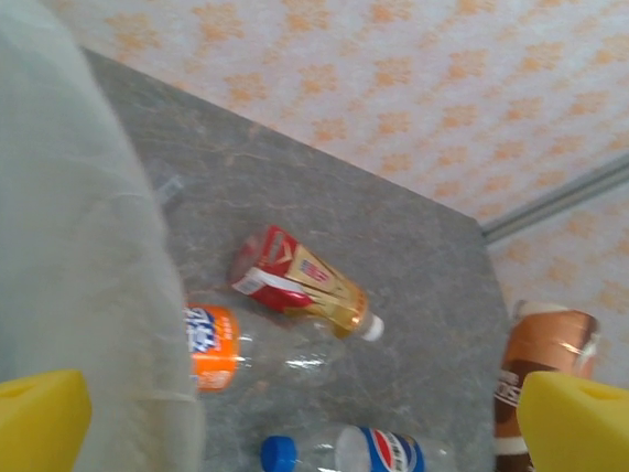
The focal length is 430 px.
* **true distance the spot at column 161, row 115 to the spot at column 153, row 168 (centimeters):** 13
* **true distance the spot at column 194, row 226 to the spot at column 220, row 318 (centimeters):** 14
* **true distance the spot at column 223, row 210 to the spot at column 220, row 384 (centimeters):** 21
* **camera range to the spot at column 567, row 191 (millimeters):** 824
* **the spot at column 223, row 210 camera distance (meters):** 0.48
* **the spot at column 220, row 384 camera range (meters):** 0.34
